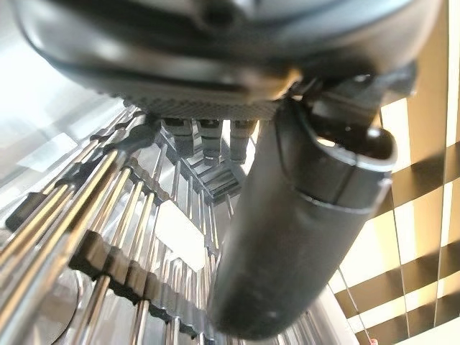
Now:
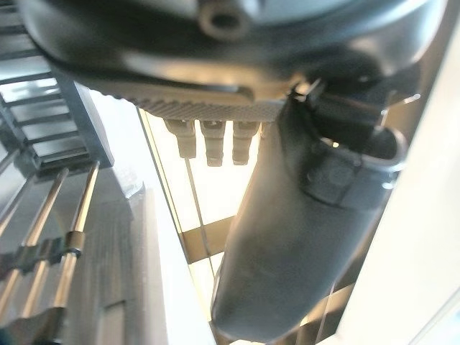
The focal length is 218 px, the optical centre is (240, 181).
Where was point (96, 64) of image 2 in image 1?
on the gripper
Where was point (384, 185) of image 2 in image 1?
on the gripper
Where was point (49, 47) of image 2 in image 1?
on the gripper
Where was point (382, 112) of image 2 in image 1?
on the gripper
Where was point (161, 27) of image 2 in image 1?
on the gripper
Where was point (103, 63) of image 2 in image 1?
on the gripper
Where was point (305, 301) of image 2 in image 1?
on the gripper
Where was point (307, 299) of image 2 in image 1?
on the gripper
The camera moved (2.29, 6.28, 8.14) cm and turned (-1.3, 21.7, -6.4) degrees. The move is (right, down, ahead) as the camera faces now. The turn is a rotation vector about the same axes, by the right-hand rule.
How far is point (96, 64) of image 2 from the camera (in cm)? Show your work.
Same point in image 1: it moves with the camera, so can't triangulate
Depth by eye ≈ 5.1 cm
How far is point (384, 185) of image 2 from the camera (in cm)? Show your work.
Same point in image 1: it moves with the camera, so can't triangulate
Depth by eye ≈ 5.3 cm
